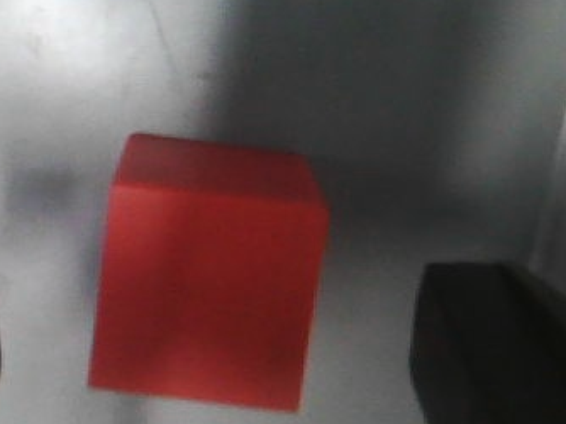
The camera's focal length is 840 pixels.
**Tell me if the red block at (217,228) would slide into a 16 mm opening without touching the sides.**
no

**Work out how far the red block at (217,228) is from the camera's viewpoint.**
Estimated at 13.3 cm.

